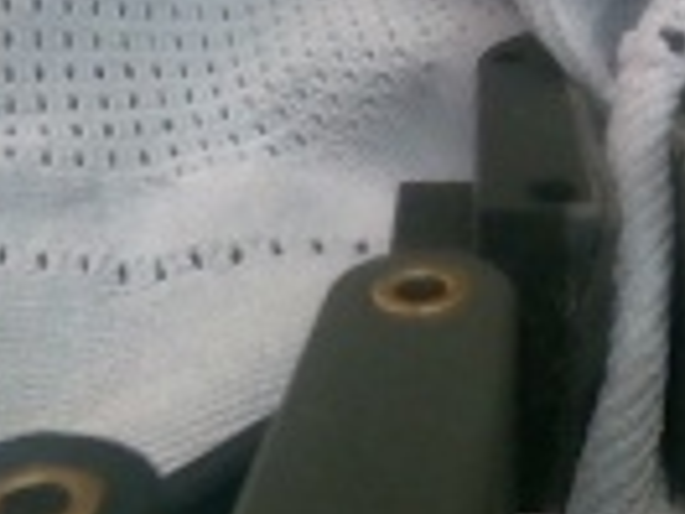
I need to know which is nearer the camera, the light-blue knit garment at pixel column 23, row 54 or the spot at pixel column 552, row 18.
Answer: spot at pixel column 552, row 18
